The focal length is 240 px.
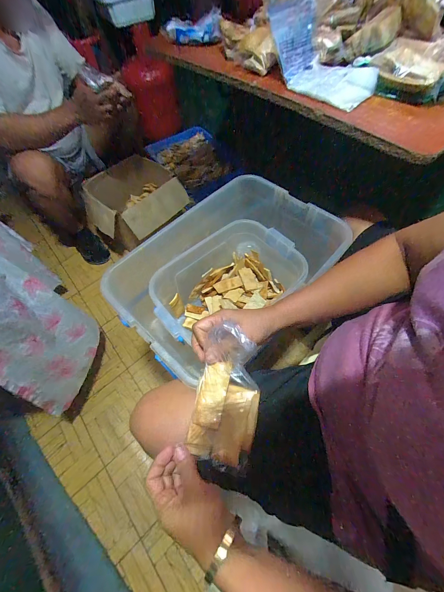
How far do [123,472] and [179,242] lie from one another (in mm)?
738

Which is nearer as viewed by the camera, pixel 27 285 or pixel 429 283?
pixel 429 283

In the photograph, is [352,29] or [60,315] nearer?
[352,29]

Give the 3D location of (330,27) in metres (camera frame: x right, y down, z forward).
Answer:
(0.214, -0.528, 0.479)

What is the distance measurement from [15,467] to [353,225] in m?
1.165

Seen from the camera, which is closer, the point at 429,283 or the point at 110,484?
the point at 429,283

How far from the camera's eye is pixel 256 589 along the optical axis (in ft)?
0.715

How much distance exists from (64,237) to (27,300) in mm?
837

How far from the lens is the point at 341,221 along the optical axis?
553 millimetres

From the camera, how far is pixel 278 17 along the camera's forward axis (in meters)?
0.430

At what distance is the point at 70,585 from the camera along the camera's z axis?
652 millimetres

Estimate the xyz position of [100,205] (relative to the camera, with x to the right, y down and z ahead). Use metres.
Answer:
(-0.476, -0.354, 0.956)

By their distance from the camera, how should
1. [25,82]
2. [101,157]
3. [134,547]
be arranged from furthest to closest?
[101,157] > [25,82] > [134,547]

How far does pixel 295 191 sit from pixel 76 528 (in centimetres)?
115.6

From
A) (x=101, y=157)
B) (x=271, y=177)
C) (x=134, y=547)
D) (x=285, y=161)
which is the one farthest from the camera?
(x=101, y=157)

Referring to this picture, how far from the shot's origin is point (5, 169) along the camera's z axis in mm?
934

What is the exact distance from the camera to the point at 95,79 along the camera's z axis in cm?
72.9

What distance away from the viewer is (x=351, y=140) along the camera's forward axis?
0.410 m

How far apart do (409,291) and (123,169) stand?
1226 millimetres

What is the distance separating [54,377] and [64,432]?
0.981 ft

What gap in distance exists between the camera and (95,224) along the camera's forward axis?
100.8 centimetres

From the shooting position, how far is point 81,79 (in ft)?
2.355

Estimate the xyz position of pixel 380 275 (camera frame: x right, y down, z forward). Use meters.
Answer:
(0.221, -0.028, 0.340)
